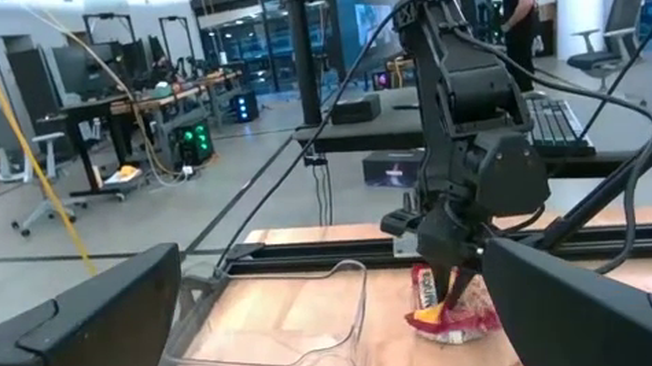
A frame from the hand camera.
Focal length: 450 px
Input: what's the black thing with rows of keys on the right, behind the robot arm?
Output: it's a computer keyboard.
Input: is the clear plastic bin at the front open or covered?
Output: open at the top
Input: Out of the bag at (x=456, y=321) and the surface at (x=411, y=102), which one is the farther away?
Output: the surface at (x=411, y=102)
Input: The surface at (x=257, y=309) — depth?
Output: around 0.667 metres
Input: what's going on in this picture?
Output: a black robot arm is reaching down to a red and yellow packet on a wooden table next to a clear plastic bin, with an office or lab full of desks and computers behind it.
